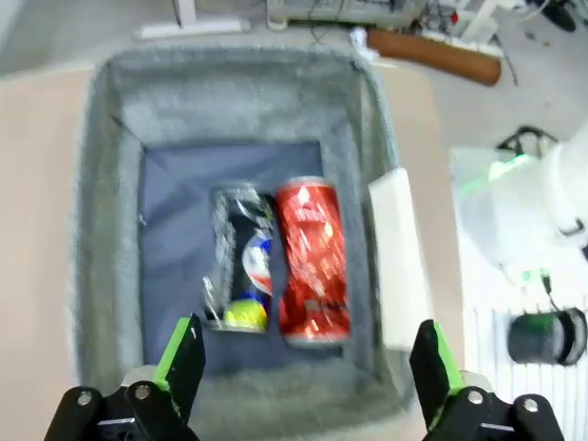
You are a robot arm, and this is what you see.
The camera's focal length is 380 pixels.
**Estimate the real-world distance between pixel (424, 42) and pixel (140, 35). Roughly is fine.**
1140mm.

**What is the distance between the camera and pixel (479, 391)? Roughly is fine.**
91mm.

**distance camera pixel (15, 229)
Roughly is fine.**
306mm.

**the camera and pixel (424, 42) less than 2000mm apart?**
Yes.

